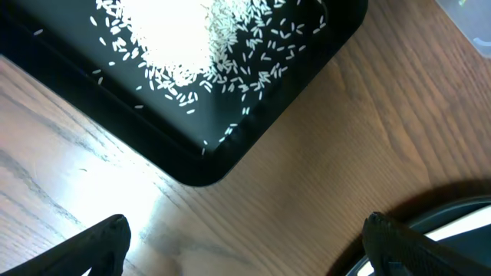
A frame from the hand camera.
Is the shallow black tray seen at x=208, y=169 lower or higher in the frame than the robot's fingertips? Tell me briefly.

The shallow black tray seen at x=208, y=169 is higher in the frame.

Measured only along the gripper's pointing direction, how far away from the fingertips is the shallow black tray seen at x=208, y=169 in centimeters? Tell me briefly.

9.7 cm more.

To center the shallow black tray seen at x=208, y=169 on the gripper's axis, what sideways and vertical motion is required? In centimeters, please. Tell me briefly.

Go 3.0 cm left and 3.7 cm down.

